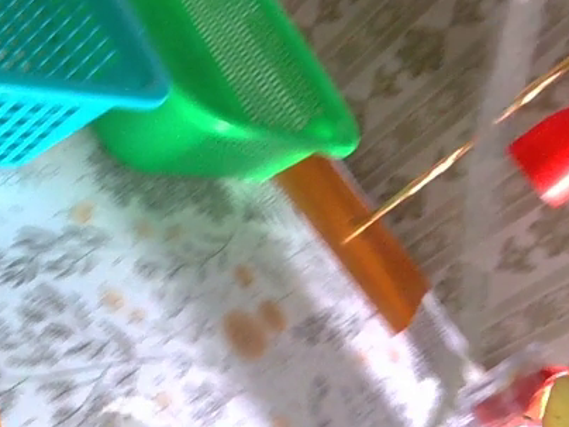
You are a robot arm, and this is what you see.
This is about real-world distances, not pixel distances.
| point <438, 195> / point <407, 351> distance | 25.2 centimeters |
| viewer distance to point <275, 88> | 56.8 centimeters |
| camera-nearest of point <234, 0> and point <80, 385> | point <80, 385> |
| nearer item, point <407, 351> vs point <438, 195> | point <407, 351> |
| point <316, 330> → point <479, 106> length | 39.3 centimeters |
